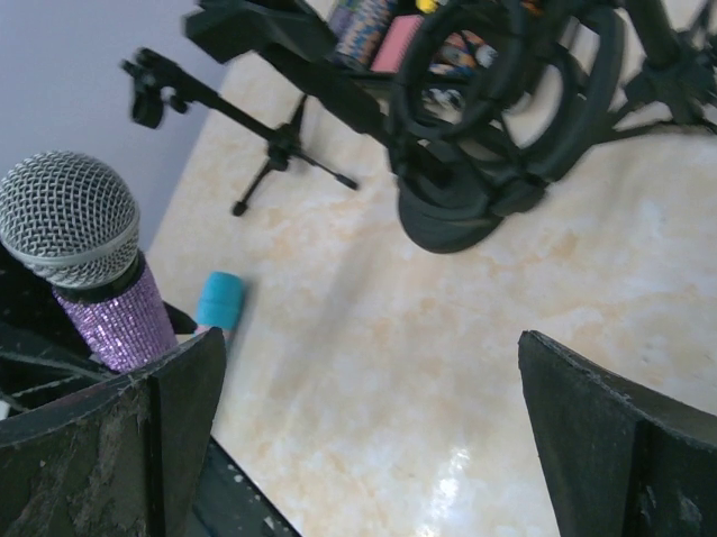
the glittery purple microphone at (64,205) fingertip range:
131 mm
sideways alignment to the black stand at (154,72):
193 mm to the left
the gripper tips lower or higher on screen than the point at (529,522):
higher
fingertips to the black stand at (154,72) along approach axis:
319 mm
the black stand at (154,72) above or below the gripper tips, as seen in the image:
above
